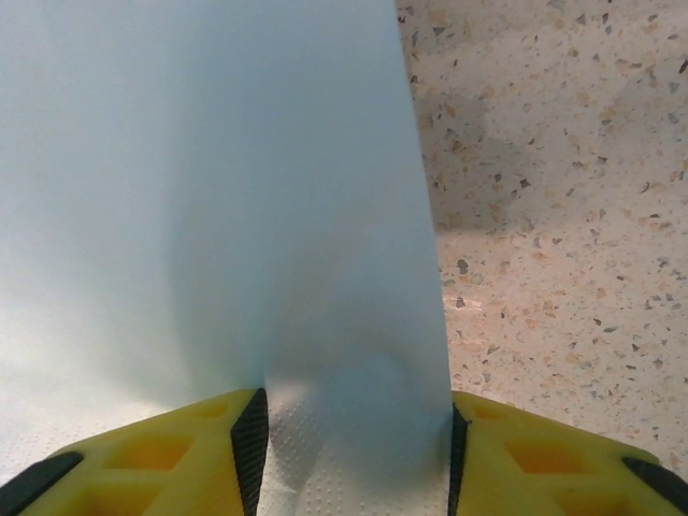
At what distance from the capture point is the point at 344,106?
0.385ft

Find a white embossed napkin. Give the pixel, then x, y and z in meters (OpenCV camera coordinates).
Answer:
(324, 324), at (-0.005, 0.018, 0.112)

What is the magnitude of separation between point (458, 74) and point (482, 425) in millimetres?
90

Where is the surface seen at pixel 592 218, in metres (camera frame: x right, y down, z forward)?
(0.070, -0.011, 0.117)

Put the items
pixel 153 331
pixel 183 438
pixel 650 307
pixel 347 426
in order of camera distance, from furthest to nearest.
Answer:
pixel 153 331 > pixel 650 307 > pixel 347 426 > pixel 183 438

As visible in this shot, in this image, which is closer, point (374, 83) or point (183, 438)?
point (183, 438)

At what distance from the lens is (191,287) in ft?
0.436

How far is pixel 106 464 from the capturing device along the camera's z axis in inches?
2.38

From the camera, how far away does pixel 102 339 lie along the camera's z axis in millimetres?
147

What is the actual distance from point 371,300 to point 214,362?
56 mm

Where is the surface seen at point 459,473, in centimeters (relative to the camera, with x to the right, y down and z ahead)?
(2.0, 3.8, 7.2)

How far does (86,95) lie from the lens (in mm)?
127

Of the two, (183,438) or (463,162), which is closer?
(183,438)

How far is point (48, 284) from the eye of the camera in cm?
14.5

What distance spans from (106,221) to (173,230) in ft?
0.079

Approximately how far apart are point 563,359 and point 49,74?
0.181 m

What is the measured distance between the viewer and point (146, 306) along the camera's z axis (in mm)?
140

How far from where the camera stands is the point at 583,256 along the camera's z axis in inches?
4.75
